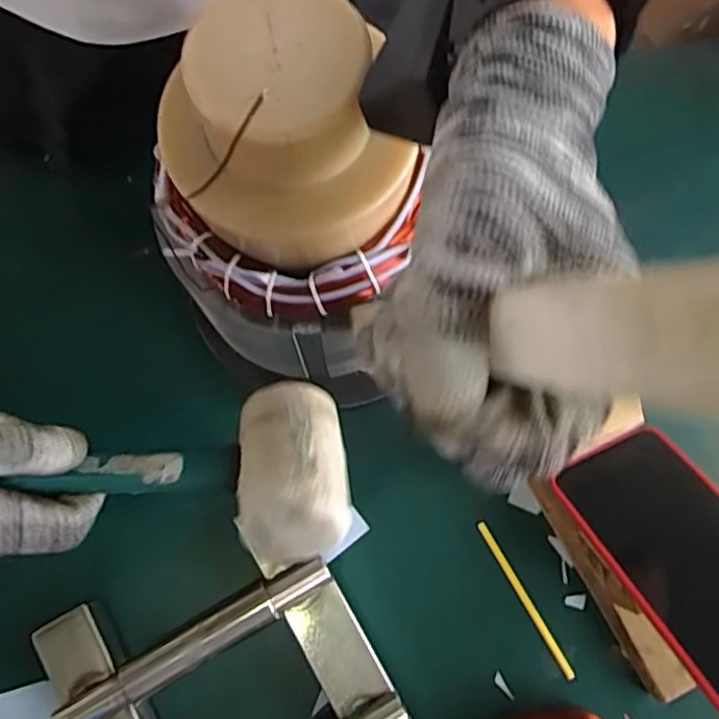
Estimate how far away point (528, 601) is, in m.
0.429
